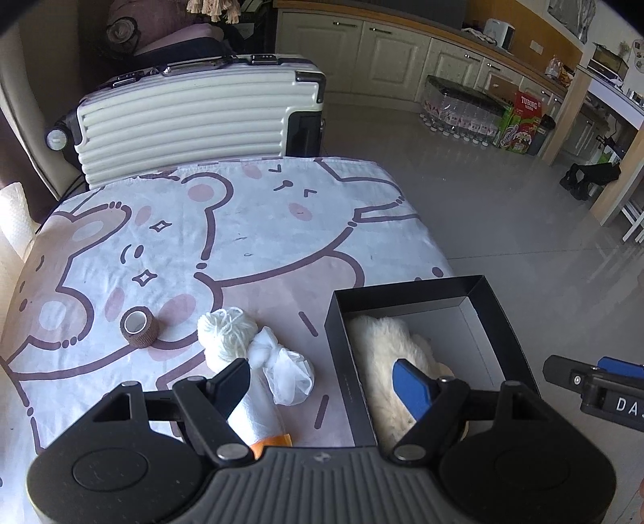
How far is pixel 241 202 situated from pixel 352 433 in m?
0.380

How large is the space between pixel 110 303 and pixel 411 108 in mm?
1578

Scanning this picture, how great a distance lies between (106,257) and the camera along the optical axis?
1.208ft

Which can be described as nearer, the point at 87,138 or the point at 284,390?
the point at 284,390

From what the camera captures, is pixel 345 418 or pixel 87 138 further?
pixel 87 138

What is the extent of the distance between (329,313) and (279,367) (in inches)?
3.16

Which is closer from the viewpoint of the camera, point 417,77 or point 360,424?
point 360,424

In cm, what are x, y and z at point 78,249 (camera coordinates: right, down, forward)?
(-40.4, -7.2, 37.3)

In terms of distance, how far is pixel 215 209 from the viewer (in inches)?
17.59

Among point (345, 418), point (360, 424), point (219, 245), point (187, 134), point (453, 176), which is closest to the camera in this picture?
point (360, 424)

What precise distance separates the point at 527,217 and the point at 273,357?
1.110 m

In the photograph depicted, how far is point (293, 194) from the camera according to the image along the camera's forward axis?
48.8 cm

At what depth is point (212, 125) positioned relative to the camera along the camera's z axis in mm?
455

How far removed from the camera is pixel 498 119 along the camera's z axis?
3.702 feet

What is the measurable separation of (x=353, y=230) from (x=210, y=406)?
400 millimetres

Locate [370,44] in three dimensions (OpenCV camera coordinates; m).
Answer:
(0.220, -1.124, 0.997)

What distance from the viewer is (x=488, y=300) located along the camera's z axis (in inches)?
13.13

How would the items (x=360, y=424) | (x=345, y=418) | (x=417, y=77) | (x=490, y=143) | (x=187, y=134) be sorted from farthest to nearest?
1. (x=490, y=143)
2. (x=417, y=77)
3. (x=187, y=134)
4. (x=345, y=418)
5. (x=360, y=424)

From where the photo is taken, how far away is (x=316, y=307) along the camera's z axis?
0.362 metres

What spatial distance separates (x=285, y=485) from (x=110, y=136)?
0.603m

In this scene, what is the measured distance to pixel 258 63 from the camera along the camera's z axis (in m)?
0.434

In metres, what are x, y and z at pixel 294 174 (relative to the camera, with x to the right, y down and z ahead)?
(-0.049, -0.217, 0.518)

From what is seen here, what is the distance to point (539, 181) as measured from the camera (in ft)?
3.848
